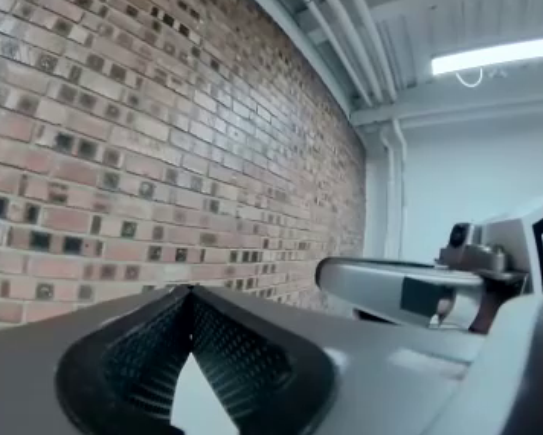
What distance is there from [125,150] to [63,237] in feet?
0.913

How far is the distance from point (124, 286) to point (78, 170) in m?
0.337

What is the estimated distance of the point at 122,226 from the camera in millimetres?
520

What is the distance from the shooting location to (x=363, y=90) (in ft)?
6.975

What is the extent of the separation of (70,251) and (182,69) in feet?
2.182

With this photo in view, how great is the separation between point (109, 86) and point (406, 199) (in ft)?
9.796

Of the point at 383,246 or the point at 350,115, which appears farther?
the point at 383,246

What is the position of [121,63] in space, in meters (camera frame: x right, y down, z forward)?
(-0.390, -0.427, 0.451)

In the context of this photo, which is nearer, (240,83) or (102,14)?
(102,14)

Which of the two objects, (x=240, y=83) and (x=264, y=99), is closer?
(x=240, y=83)

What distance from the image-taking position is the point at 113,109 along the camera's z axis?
458 mm

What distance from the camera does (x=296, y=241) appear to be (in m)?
1.391

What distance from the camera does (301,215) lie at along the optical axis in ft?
4.669

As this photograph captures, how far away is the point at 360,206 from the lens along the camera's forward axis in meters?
2.849

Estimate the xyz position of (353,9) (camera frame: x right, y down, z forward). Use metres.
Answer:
(0.700, -1.398, 1.308)

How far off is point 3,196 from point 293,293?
1409 mm

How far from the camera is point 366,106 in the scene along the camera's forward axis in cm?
246.4

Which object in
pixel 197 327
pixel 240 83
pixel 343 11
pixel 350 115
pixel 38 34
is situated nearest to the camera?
pixel 197 327

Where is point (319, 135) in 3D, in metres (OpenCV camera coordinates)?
(0.371, -0.585, 1.678)

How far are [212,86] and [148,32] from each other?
0.306m

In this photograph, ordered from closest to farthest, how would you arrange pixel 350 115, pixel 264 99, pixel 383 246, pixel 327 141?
pixel 264 99
pixel 327 141
pixel 350 115
pixel 383 246

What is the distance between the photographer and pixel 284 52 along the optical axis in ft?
4.121

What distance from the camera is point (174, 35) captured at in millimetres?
591
